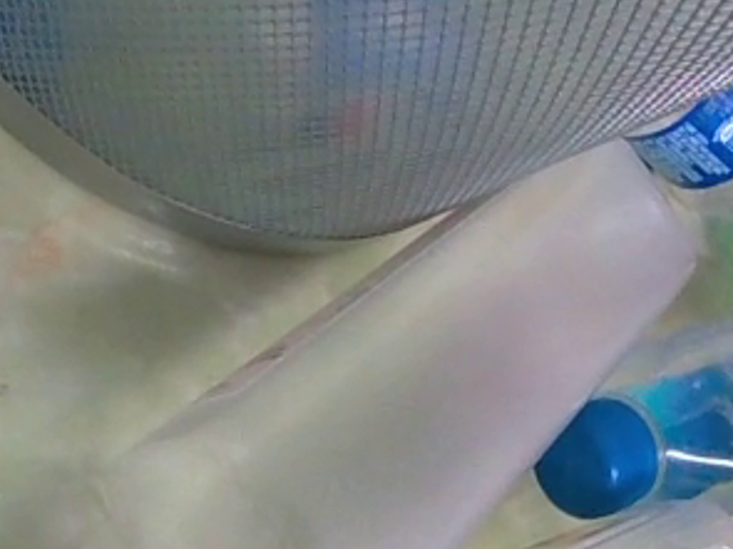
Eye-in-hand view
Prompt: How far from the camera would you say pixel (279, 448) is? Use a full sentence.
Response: The camera is separated from pixel (279, 448) by 19.3 cm.

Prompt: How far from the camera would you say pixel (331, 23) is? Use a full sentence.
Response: The camera is separated from pixel (331, 23) by 17.1 cm.

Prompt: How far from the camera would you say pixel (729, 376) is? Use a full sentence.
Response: The camera is separated from pixel (729, 376) by 29.0 cm.

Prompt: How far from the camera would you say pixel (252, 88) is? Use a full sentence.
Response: The camera is separated from pixel (252, 88) by 19.3 cm.

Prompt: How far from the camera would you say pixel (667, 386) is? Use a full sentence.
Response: The camera is separated from pixel (667, 386) by 28.6 cm.

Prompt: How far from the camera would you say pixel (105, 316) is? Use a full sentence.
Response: The camera is separated from pixel (105, 316) by 23.7 cm.

